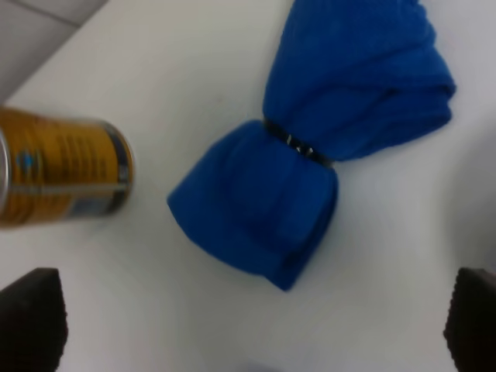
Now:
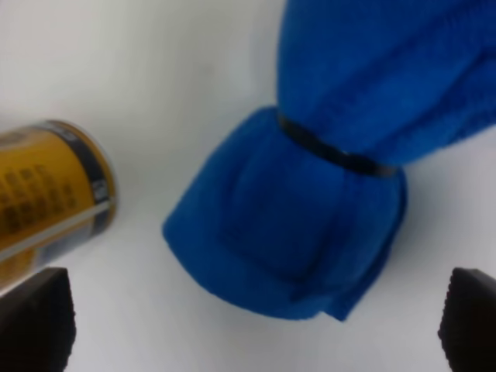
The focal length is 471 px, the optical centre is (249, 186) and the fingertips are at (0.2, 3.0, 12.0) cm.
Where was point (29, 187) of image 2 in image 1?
[80, 150]
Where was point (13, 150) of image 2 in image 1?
[74, 124]
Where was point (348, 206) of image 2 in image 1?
[297, 179]
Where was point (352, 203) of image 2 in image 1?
[300, 177]
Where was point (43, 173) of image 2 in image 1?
[90, 145]
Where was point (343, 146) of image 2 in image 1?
[298, 134]
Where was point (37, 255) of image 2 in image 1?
[71, 205]
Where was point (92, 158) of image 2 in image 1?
[123, 150]
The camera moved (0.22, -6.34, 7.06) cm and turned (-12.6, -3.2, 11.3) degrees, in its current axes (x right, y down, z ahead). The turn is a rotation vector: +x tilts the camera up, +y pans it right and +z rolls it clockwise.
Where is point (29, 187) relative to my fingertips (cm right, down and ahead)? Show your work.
Same point in image 1: (80, 150)
Lens distortion: small
With the camera's turn undone = (80, 150) rotated by (12.6, 3.2, -11.3) degrees = (90, 77)
Parallax in y = 77 − 187 = -110 px
Pixels from centre = 77 − 186 = -109 px
Depth = (focal length × move down − pixels from centre × move ahead) ÷ parallax = (471 × (-6.34) − (-109) × 7.06) ÷ (-110) = (-2986.14 − (-769.54)) ÷ (-110) = -2216.6 ÷ (-110) = 20.2 cm
Right of the camera = (x − centre x) × depth ÷ focal length = (29 − 249) × 20.2 ÷ 471 = -9.4 cm
Down from the camera = (y − centre y) × depth ÷ focal length = (187 − 186) × 20.2 ÷ 471 = 0.0 cm
Offset = (right, down, depth) − fingertips = (-9.4, 0.0, 20.2) − (0.2, 3.0, 12.0) = (-9.6, -3.0, 8.2) cm
Between the fingers? no
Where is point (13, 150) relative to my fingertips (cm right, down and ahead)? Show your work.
Same point in image 1: (74, 124)
Lens distortion: small
With the camera's turn undone = (74, 124) rotated by (12.6, 3.2, -11.3) degrees = (77, 52)
Parallax in y = 52 − 150 = -98 px
Pixels from centre = 52 − 186 = -134 px
Depth = (focal length × move down − pixels from centre × move ahead) ÷ parallax = (471 × (-6.34) − (-134) × 7.06) ÷ (-98) = (-2986.14 − (-946.04)) ÷ (-98) = -2040.1 ÷ (-98) = 20.8 cm
Right of the camera = (x − centre x) × depth ÷ focal length = (13 − 249) × 20.8 ÷ 471 = -10.4 cm
Down from the camera = (y − centre y) × depth ÷ focal length = (150 − 186) × 20.8 ÷ 471 = -1.6 cm
Offset = (right, down, depth) − fingertips = (-10.4, -1.6, 20.8) − (0.2, 3.0, 12.0) = (-10.6, -4.6, 8.8) cm
Between the fingers? no
